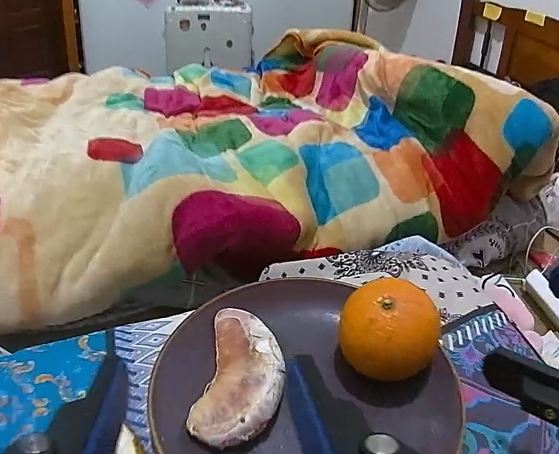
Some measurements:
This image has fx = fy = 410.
[INFO] the spot at pixel x=411, y=222 or the spot at pixel x=475, y=23 farther away: The spot at pixel x=475, y=23
[INFO] foreground pick, the spot at pixel x=497, y=97 vs the spot at pixel x=547, y=197: The spot at pixel x=497, y=97
[INFO] the spot at pixel x=198, y=234 depth: 42 centimetres
[INFO] the spot at pixel x=449, y=158 depth (from camera): 64 centimetres
[INFO] the spot at pixel x=154, y=449 range from camera: 20 centimetres
[INFO] est. distance the spot at pixel x=411, y=222 to the spot at pixel x=154, y=449: 46 centimetres
[INFO] 3D dist the spot at pixel x=475, y=23 to the spot at pixel x=198, y=234: 155 centimetres
